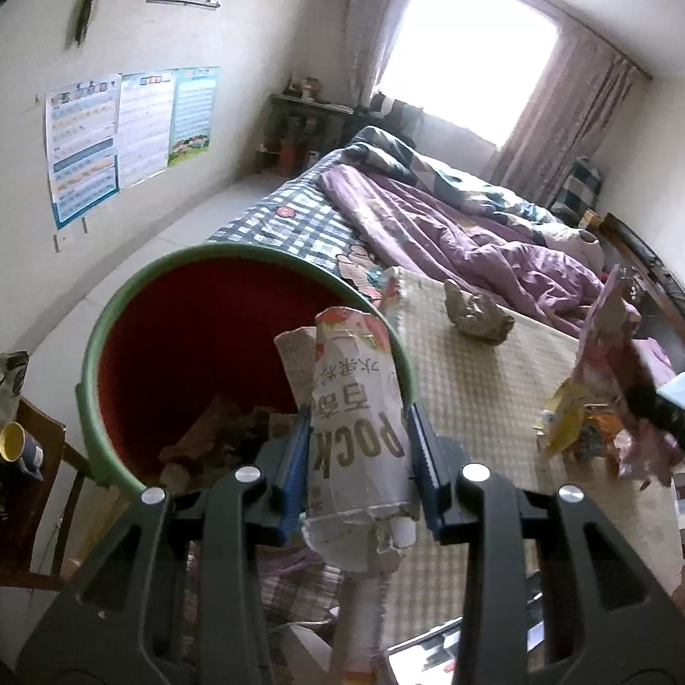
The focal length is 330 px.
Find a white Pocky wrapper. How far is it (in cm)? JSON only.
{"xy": [355, 411], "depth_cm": 10.0}
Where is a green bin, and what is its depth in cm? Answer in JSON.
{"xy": [118, 311], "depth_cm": 18.5}
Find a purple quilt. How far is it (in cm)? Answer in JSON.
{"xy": [471, 237], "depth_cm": 138.3}
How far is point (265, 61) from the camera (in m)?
1.637
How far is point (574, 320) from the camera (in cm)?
109.9
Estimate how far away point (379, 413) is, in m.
0.101
